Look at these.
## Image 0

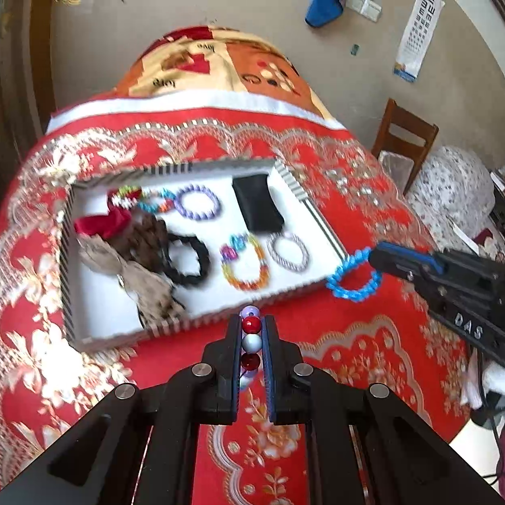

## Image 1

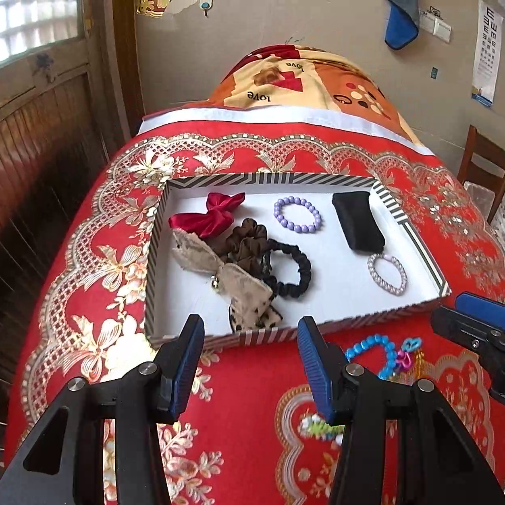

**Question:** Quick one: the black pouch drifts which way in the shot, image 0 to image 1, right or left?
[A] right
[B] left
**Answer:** [A]

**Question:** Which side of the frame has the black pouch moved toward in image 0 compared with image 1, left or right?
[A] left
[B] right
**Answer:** [A]

